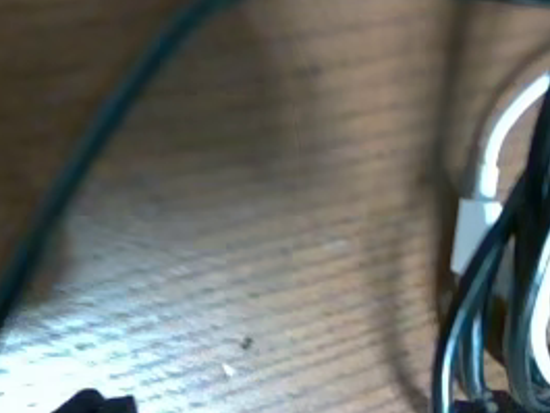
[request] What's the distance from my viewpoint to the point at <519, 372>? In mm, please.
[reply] roughly 136 mm
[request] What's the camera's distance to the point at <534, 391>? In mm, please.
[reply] roughly 149 mm
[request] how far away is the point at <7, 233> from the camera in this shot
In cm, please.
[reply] roughly 11.1 cm
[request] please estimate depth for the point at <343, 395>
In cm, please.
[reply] roughly 15.0 cm
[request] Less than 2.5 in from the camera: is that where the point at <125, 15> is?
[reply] no
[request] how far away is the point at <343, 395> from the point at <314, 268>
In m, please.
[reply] roughly 0.032 m
